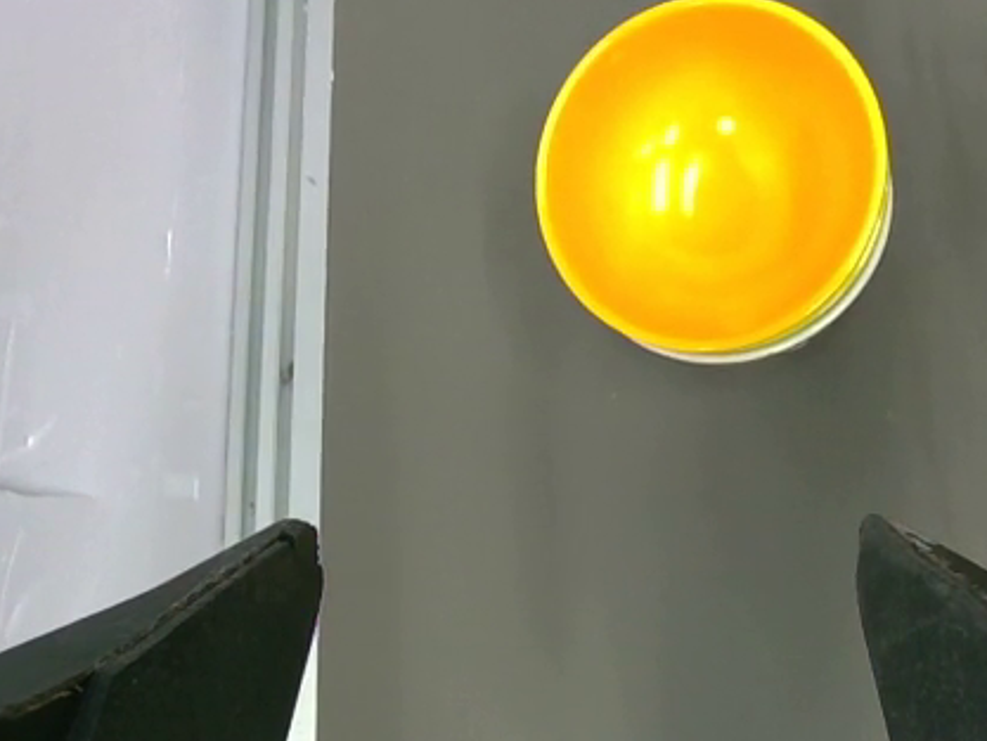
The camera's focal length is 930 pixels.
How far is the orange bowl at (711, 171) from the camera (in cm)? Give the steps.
Real size: about 10.9 cm
Opposite edges: (539, 199), (885, 150)
Size in pixels = sqrt((885 - 539)^2 + (199 - 150)^2) = 349 px
Distance from the camera = focal length * real size / size in pixels = 930 * 10.9 / 349 = 29.0 cm
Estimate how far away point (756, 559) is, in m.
0.363
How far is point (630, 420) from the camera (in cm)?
38.7
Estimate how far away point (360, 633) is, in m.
0.403
